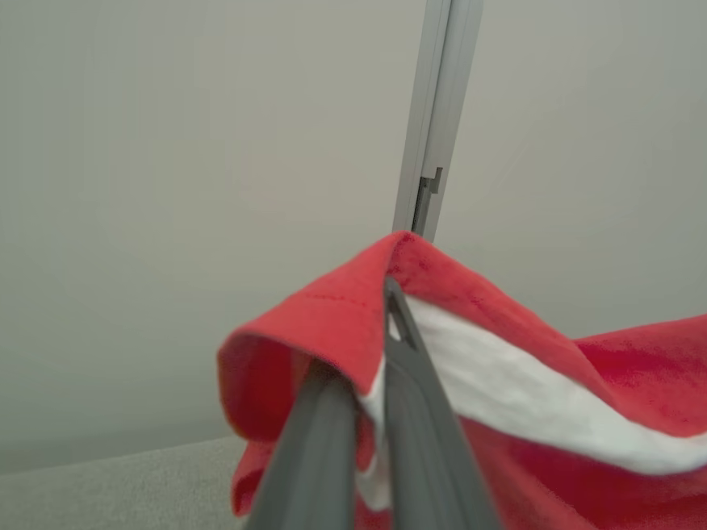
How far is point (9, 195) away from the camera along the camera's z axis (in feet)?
1.24

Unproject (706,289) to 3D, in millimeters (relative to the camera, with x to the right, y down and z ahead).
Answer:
(687, 47, 704)

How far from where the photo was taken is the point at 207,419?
538mm

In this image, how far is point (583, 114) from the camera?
48.8 centimetres

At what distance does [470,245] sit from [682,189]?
1.248 feet

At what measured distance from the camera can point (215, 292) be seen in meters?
0.47

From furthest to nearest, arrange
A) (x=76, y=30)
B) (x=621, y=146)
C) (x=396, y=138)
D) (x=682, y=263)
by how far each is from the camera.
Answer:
(x=682, y=263) > (x=621, y=146) > (x=396, y=138) > (x=76, y=30)

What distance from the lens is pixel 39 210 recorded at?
15.37 inches

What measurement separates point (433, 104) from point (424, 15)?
8.8 cm

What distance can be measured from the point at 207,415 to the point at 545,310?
528mm

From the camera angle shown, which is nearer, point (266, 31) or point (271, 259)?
point (266, 31)

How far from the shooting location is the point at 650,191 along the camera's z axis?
0.57 metres

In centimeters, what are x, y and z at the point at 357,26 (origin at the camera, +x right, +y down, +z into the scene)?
(0.5, -23.7, 38.7)

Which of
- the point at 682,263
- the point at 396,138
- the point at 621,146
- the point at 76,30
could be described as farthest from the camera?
the point at 682,263

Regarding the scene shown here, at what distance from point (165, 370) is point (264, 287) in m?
0.16

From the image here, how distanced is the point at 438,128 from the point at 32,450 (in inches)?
24.70

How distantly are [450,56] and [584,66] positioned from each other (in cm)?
18.4

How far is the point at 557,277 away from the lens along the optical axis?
1.951 feet

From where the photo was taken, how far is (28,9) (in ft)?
1.07

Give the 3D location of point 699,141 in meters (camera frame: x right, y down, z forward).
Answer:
(0.528, -0.189, 0.552)

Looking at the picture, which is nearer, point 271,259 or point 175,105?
point 175,105

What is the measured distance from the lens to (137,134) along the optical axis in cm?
38.3

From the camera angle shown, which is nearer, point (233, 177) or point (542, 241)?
point (233, 177)
